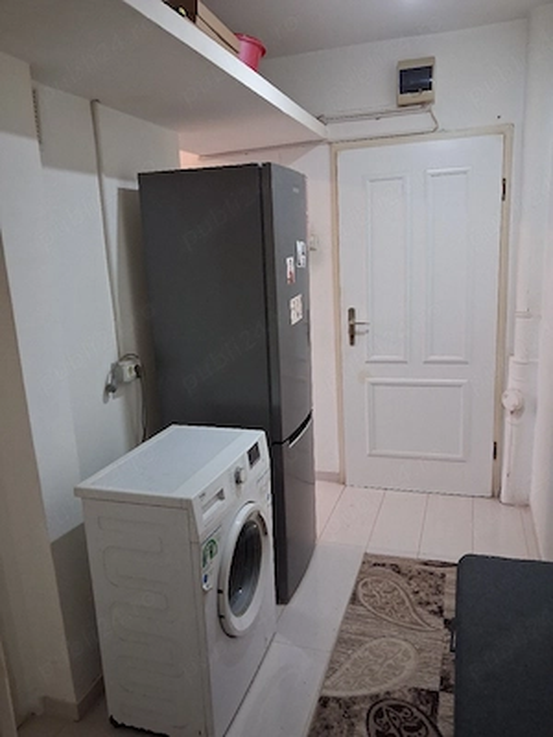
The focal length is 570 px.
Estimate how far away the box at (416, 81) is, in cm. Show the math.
Edge pixels: (416, 58), (416, 105)
Real size ≈ 24.1 cm
Apparent size = 105 - 58 = 47 px
Distance = focal length × real size / apparent size = 570 × 24.1 / 47 = 292.3 cm
